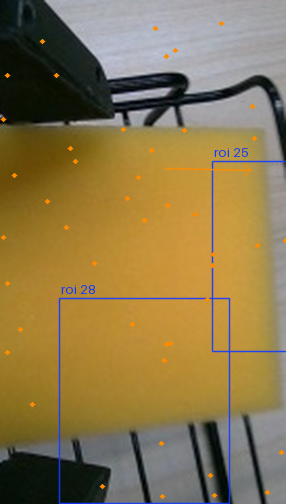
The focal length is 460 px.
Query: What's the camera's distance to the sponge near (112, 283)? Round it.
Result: Approximately 4 inches
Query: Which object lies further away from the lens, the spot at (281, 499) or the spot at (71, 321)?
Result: The spot at (281, 499)
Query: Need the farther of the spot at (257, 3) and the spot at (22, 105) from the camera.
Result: The spot at (257, 3)
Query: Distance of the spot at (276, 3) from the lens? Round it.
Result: Approximately 8 inches
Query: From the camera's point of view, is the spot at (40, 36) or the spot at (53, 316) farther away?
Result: The spot at (53, 316)
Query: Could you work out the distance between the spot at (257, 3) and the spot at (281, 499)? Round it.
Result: Approximately 8 inches
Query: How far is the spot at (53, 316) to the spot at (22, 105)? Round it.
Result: Approximately 2 inches
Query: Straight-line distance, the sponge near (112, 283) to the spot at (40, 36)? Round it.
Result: Approximately 2 inches
